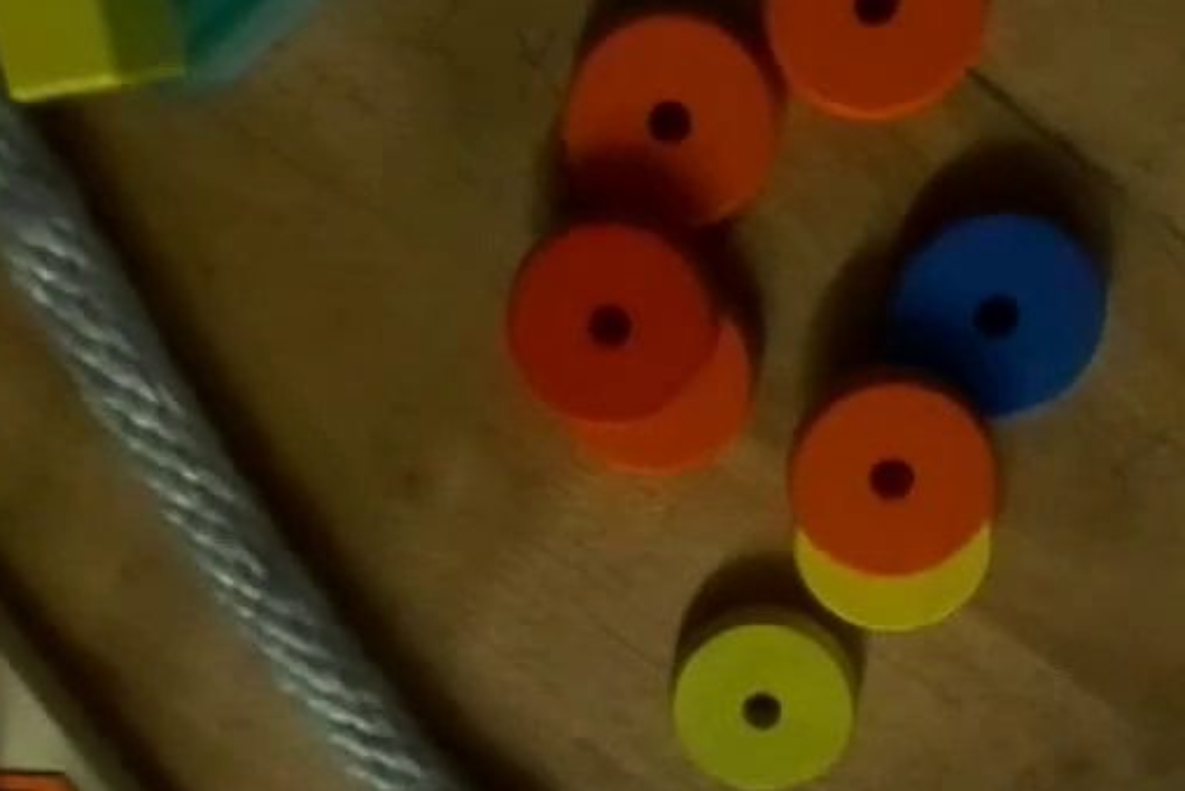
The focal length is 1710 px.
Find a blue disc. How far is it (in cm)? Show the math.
Location: (994, 309)
Endpoints: (912, 257), (1091, 362)
Size in pixels = √((1091 − 912)² + (362 − 257)²) = 208 px
True size ≈ 3.7 cm
Distance from the camera = focal length × true size / size in pixels = 1710 × 3.7 / 208 = 30.4 cm
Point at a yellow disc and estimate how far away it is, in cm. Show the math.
Location: (766, 675)
Endpoints: (675, 701), (852, 701)
Size in pixels = 852 − 675 = 177 px
True size ≈ 3.4 cm
Distance from the camera = focal length × true size / size in pixels = 1710 × 3.4 / 177 = 32.8 cm
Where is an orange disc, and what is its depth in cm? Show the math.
Location: (892, 453)
Endpoints: (791, 478), (997, 478)
Size in pixels = 997 − 791 = 206 px
True size ≈ 3.6 cm
Distance from the camera = focal length × true size / size in pixels = 1710 × 3.6 / 206 = 29.9 cm
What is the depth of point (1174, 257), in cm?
30.0
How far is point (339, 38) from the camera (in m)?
0.301
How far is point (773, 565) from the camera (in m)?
0.330
